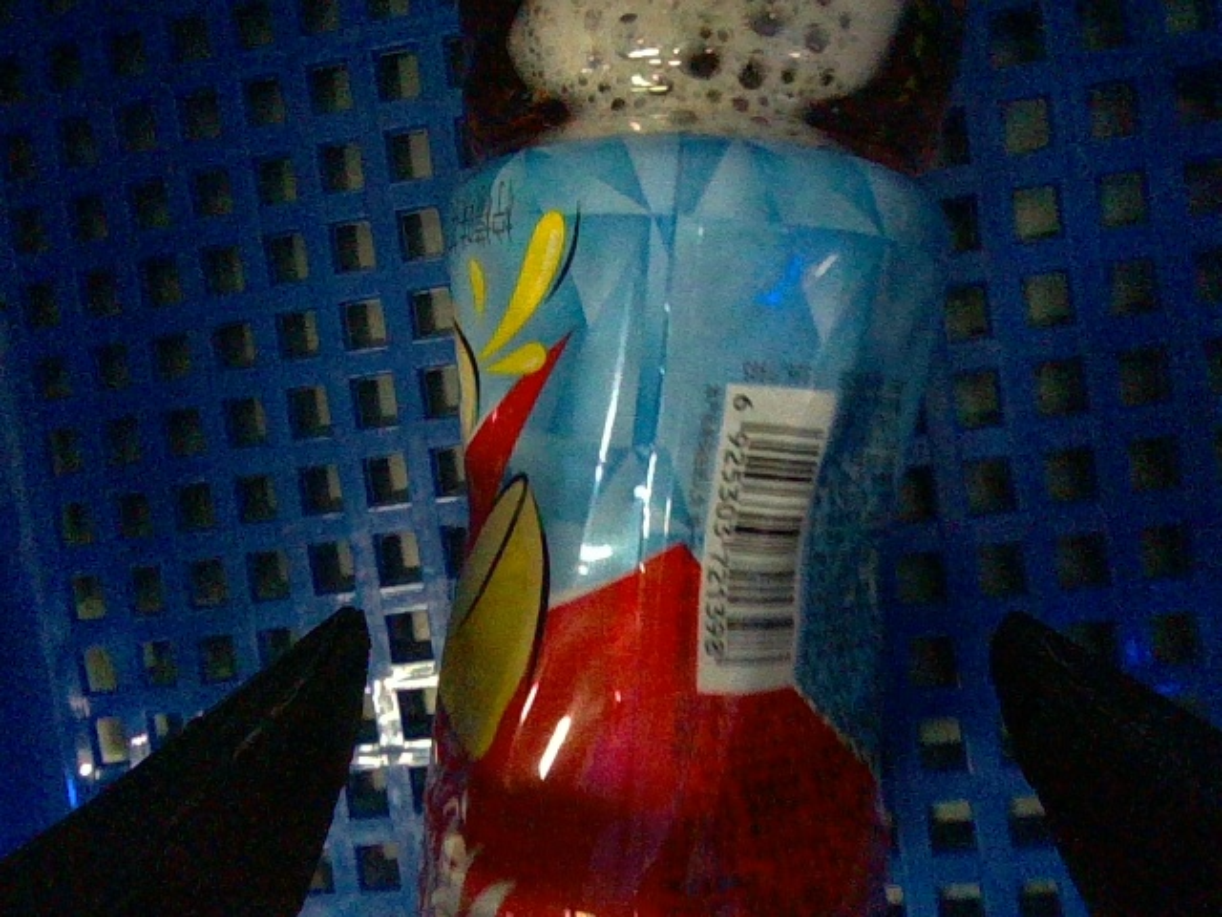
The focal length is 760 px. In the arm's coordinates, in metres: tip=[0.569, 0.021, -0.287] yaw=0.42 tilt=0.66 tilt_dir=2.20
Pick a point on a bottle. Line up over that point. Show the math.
Bottle: pixel (697, 234)
Where the gripper would land: (671, 638)
Error right in the picture ≈ 0.004 m
Error up in the picture ≈ 0.043 m
Picture right, in the arm's axes = (cos(yaw), sin(yaw)) = (cos(0.42), sin(0.42)) = (0.913, 0.408)
Picture up, in the arm's axes = (-sin(yaw), cos(yaw)) = (-0.408, 0.913)
Move = error right × picture right + error up × picture up = 0.004 × (0.913, 0.408) + 0.043 × (-0.408, 0.913) = (-0.014, 0.041) m
Goal = tip + move = (0.569, 0.021) + (-0.014, 0.041) = (0.555, 0.062) m
Length of the move = √((-0.014)² + 0.041²) = 0.043 m
Lined up before the move (within 0.02 m)? 0.043 ≥ 0.02, so no
